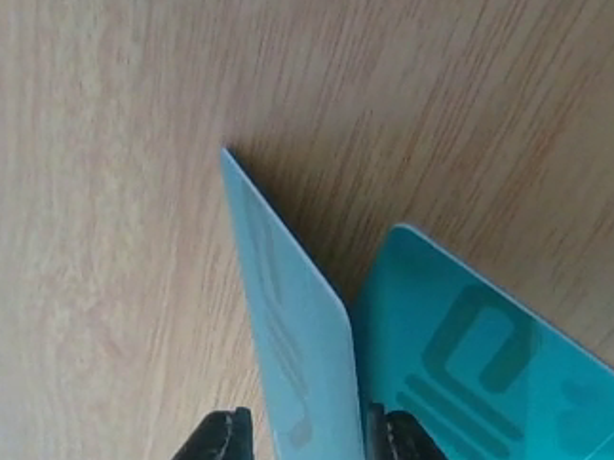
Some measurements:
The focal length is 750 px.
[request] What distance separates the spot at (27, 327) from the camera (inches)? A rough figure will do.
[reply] 9 inches from the camera.
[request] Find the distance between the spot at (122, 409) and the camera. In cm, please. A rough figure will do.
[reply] Its depth is about 21 centimetres.
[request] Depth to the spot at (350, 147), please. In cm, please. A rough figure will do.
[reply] 11 centimetres or so.
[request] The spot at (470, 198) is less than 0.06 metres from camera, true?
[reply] No
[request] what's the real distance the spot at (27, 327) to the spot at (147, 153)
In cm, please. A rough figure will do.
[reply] I get 11 centimetres.
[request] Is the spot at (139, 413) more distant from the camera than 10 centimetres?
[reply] Yes
